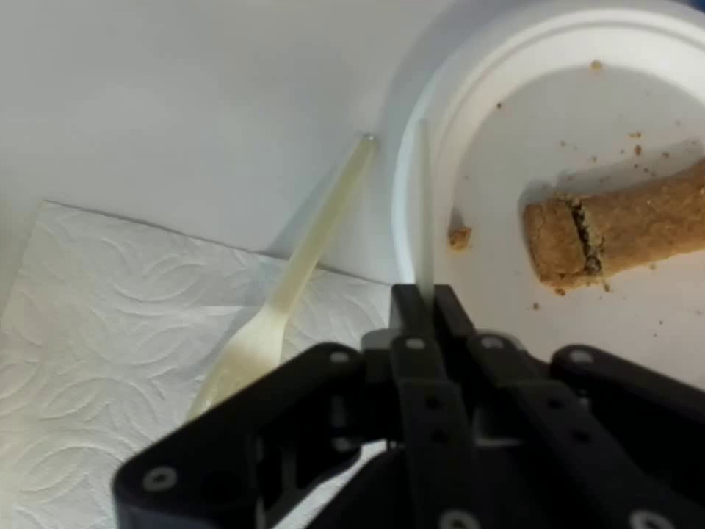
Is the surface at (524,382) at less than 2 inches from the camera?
No.
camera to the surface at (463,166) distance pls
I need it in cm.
24.5
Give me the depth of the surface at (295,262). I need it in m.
0.219
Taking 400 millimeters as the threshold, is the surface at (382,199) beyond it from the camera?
No.
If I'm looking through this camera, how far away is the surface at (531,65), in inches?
9.8
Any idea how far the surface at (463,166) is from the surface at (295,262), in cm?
8.8
